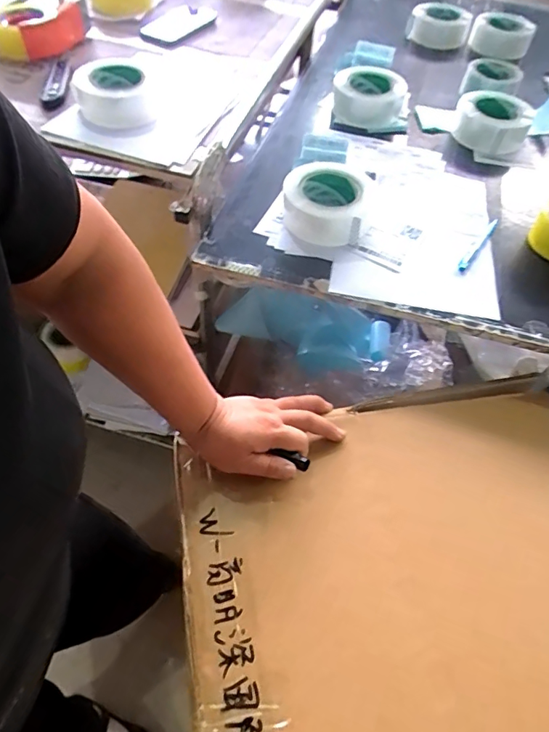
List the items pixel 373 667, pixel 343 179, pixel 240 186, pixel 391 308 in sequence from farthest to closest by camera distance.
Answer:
1. pixel 240 186
2. pixel 343 179
3. pixel 391 308
4. pixel 373 667

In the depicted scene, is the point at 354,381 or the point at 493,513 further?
the point at 354,381

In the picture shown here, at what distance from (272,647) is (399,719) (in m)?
0.116

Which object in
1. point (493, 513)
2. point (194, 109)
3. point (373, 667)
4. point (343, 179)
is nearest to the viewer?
point (373, 667)

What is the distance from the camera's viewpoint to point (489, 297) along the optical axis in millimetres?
620

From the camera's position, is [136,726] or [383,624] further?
[136,726]

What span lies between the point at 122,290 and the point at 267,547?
277 millimetres

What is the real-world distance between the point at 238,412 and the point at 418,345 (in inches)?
27.81

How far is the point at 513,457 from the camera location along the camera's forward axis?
54.0cm

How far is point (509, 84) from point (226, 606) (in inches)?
37.49

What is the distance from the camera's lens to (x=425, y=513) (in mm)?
501

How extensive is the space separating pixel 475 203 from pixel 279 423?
0.470m

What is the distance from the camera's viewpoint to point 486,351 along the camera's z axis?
115.5cm

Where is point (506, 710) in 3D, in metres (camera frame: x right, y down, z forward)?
(0.196, 0.292, 0.408)

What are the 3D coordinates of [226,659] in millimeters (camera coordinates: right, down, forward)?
(-41, 247, 406)

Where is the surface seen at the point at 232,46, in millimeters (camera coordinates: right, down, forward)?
(-89, -668, 1009)

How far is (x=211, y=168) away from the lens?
2.201ft

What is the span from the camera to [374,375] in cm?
115.1

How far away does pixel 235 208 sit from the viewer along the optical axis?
743 mm

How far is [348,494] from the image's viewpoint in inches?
20.06

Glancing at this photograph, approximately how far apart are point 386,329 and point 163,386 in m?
0.808

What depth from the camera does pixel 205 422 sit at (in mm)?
475

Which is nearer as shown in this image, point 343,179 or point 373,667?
point 373,667
